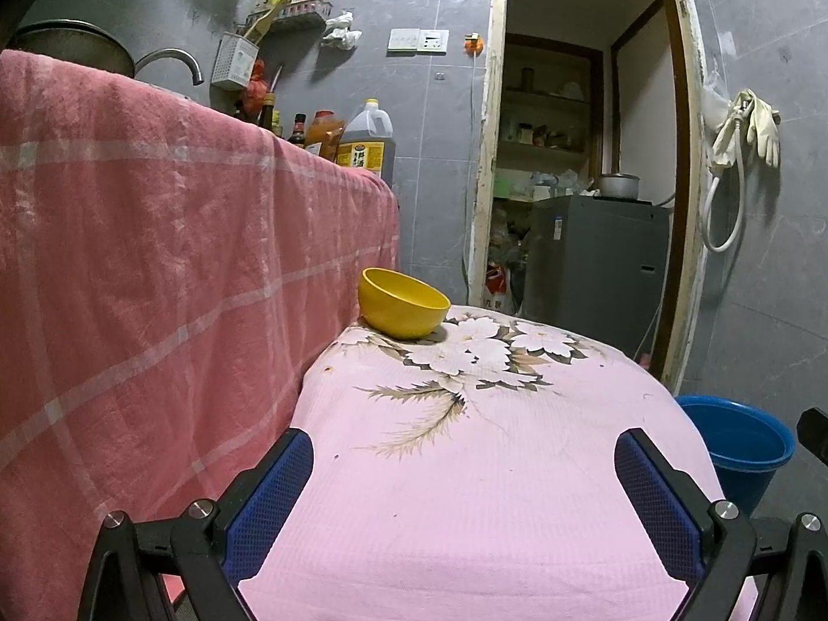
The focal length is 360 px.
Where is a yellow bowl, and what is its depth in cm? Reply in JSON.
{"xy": [400, 305], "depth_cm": 45.8}
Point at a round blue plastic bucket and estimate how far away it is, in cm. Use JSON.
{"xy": [746, 440], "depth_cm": 50.8}
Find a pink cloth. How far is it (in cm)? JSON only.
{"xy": [176, 260], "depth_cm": 15.2}
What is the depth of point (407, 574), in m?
0.158
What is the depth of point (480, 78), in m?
0.829
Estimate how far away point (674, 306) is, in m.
1.063
